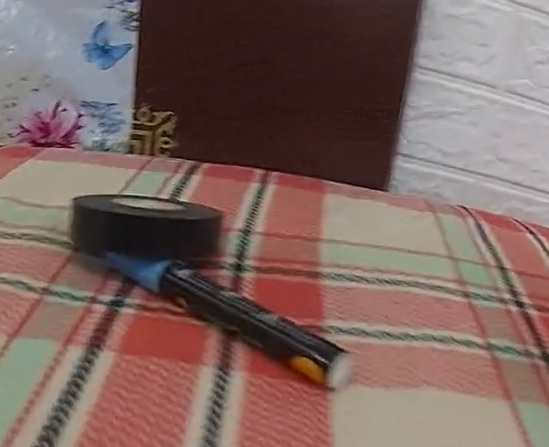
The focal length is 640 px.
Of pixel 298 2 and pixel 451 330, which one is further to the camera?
pixel 298 2

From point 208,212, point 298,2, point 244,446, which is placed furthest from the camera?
point 298,2

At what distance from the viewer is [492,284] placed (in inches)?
13.57

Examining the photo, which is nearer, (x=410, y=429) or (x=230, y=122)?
(x=410, y=429)

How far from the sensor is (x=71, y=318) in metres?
0.249

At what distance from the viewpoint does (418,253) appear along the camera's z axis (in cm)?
36.2

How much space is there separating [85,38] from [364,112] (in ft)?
0.713

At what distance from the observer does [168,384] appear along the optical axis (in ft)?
0.717

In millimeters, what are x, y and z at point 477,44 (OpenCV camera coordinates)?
(167, -149, 488)

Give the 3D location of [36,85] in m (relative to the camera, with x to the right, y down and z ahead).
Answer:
(-0.181, -0.114, 0.470)

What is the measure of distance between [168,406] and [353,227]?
202mm

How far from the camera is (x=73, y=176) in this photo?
1.310 ft

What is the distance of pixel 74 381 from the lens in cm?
20.9

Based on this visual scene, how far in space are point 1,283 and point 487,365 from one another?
0.720 feet

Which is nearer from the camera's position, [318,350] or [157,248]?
[318,350]

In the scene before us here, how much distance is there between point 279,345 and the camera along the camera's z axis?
0.796ft

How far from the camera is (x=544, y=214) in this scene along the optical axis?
533 millimetres

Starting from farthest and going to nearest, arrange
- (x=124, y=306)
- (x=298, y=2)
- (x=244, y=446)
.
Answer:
(x=298, y=2), (x=124, y=306), (x=244, y=446)

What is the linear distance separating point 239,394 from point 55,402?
0.066 m

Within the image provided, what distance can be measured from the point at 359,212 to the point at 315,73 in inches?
5.01

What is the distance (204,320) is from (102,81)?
10.80 inches

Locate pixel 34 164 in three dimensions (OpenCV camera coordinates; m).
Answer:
(-0.160, -0.043, 0.410)

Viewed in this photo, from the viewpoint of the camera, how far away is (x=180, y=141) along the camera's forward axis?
488mm
